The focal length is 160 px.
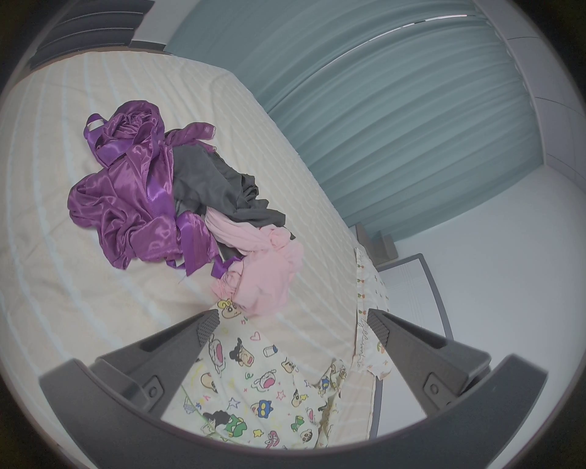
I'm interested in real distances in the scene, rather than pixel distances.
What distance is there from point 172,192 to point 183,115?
0.340 m

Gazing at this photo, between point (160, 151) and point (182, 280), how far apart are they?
0.717 feet

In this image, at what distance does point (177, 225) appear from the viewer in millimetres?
208

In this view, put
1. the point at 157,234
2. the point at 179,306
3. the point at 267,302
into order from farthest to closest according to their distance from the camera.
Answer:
the point at 267,302, the point at 179,306, the point at 157,234

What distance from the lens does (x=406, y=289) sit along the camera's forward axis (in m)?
0.969

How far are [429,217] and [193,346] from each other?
1.798 metres

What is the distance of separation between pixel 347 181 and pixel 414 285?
98.0 cm

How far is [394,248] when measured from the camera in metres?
1.329

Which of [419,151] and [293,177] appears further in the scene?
[419,151]

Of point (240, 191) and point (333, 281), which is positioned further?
point (333, 281)

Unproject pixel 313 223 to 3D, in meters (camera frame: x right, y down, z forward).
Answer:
(0.101, -0.047, 0.715)

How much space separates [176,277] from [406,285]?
4.395 feet

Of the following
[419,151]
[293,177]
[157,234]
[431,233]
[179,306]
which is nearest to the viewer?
[157,234]

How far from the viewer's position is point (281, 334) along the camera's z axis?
13.18 inches

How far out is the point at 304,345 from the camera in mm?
372

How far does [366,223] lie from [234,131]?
1.414 m

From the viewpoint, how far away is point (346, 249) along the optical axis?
0.915 metres

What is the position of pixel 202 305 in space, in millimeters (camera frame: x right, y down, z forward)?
(-152, 122, 234)

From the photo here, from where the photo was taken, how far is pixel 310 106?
3.246 feet

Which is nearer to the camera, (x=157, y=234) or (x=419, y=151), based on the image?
(x=157, y=234)

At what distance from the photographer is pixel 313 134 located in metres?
1.109

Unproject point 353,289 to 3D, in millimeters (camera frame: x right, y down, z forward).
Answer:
(326, 291, 772)

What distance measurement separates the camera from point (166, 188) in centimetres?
19.8
